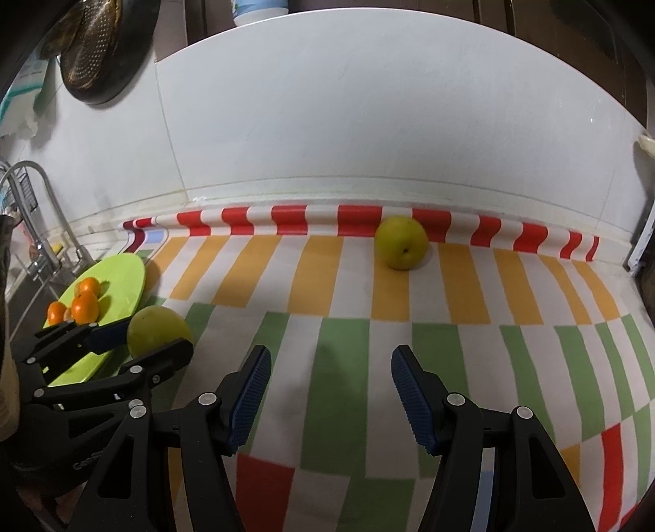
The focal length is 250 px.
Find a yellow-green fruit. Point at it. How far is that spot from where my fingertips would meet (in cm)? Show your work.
Where the fingertips would meet: at (332, 351), depth: about 12.9 cm
Yellow-green fruit: at (401, 239), depth: about 20.4 cm
Ahead = object depth - fingertip depth = 20.4 - 12.9 = 7.5 cm
Right of the fingertips: about 5.8 cm
Down from the fingertips: about -7.2 cm
Total distance = sqrt(ahead^2 + right^2 + down^2) = sqrt(7.5^2 + 5.8^2 + (-7.2)^2) = 11.9 cm
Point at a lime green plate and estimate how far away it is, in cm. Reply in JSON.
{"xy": [121, 274], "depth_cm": 24.2}
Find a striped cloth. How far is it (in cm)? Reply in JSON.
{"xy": [510, 327], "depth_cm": 17.2}
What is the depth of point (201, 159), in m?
0.25
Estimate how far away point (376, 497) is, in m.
0.10
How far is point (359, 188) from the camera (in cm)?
25.4
